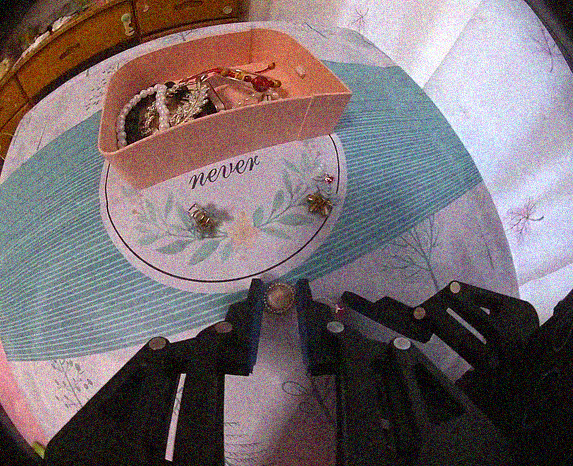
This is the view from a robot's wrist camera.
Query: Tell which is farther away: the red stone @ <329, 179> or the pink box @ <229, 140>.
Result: The red stone
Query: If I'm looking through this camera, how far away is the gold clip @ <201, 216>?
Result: 12.7 centimetres
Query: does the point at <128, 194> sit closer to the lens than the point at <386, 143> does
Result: Yes
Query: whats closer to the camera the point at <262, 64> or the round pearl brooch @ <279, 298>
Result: The round pearl brooch @ <279, 298>
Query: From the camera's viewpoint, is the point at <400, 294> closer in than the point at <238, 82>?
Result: Yes
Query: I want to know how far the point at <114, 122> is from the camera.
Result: 12.1 centimetres
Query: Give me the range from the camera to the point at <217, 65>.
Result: 18.6 centimetres
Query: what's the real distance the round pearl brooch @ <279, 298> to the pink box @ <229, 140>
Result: 10.8 centimetres
